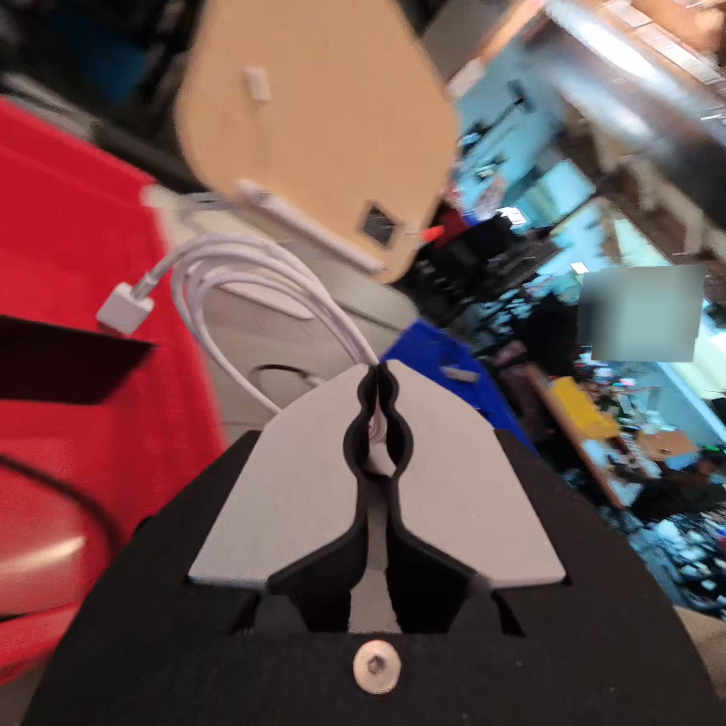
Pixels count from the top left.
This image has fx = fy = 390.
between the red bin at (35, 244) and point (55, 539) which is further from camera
red bin at (35, 244)
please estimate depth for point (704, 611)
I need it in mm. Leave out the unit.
3368
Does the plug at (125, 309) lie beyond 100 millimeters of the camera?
yes
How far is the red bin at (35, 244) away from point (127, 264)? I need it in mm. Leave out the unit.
72
